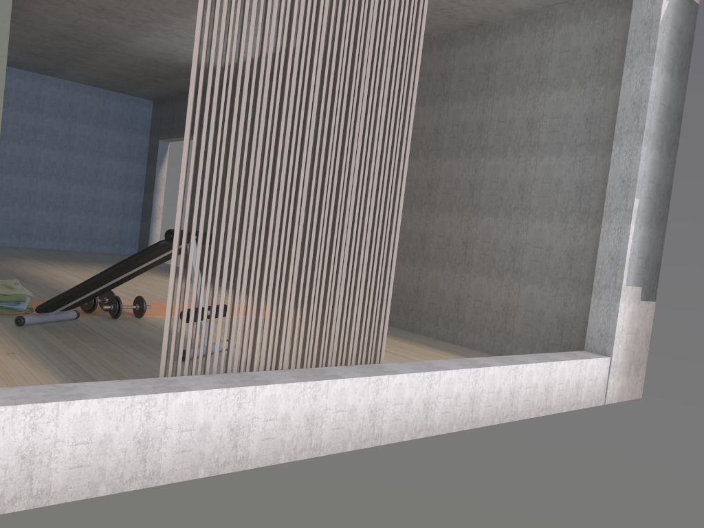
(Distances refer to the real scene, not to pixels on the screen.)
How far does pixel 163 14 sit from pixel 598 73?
4101mm

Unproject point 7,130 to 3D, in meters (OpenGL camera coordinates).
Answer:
(-5.34, 2.08, -9.46)

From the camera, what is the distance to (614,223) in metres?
3.93

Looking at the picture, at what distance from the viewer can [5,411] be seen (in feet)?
5.53

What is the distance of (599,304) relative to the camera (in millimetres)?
3981

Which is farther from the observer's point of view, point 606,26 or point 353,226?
point 606,26

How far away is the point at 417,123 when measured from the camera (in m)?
5.80

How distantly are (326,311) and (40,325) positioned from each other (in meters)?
2.41

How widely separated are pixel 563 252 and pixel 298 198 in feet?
9.02

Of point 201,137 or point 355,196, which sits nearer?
point 201,137

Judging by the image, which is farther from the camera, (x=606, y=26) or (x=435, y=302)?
(x=435, y=302)

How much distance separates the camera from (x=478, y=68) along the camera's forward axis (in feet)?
17.3

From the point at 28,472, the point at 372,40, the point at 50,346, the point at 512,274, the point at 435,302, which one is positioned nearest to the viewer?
the point at 28,472

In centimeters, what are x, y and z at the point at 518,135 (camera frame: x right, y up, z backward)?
(134, 104, -492)

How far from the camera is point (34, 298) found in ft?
16.6

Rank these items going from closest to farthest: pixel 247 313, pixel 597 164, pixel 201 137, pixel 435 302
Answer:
pixel 201 137
pixel 247 313
pixel 597 164
pixel 435 302

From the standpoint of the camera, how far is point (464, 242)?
5279 mm

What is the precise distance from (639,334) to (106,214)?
904 cm

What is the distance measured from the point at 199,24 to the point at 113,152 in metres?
9.18

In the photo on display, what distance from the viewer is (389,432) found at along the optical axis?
2.68 metres

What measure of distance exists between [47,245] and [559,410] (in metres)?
9.03

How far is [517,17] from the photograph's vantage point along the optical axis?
4.99 metres

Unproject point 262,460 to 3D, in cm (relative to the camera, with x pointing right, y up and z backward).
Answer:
(-33, -73, -226)
